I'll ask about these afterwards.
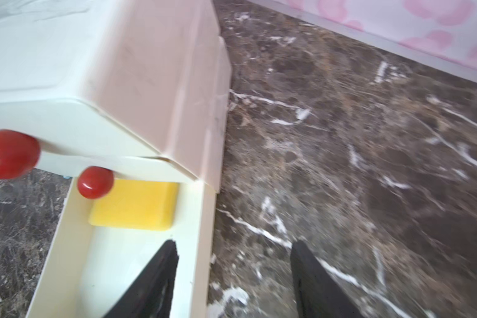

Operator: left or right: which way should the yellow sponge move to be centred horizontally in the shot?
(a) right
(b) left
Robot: a
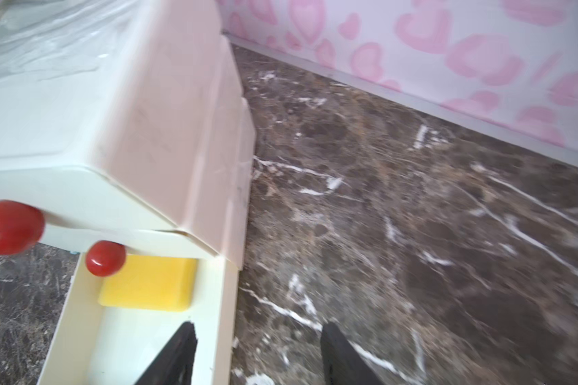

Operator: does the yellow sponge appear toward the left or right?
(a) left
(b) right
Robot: a
